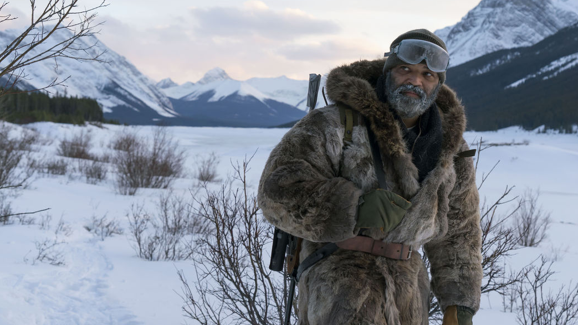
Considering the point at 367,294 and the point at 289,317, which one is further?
the point at 289,317

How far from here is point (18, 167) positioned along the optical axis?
15.3 m

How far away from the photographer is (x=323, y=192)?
1.91 meters

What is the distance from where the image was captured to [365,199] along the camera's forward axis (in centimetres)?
192

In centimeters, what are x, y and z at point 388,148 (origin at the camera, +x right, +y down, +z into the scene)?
(45, -6, 210)

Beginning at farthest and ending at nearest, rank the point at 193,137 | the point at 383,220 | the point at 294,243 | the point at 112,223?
1. the point at 193,137
2. the point at 112,223
3. the point at 294,243
4. the point at 383,220

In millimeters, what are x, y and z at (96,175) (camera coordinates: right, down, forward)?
(-6788, 446, 16577)

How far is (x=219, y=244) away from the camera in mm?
3586

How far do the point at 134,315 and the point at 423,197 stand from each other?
3.73 m

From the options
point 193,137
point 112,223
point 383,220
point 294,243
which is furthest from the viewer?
point 193,137

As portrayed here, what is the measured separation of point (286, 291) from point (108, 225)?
5.79m

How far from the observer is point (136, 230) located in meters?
7.34

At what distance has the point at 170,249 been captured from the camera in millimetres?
7371

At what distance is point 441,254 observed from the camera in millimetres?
2336

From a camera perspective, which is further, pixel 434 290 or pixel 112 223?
pixel 112 223

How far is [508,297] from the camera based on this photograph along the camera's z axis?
19.7ft

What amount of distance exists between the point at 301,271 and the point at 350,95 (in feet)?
2.75

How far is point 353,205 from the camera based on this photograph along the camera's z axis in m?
1.88

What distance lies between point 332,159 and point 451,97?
841mm

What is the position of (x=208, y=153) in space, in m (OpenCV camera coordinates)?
(-6.28, -0.70, 36.62)

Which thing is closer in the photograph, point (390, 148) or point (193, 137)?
point (390, 148)

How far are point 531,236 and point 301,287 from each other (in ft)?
28.7

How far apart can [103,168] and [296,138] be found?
16.7 meters
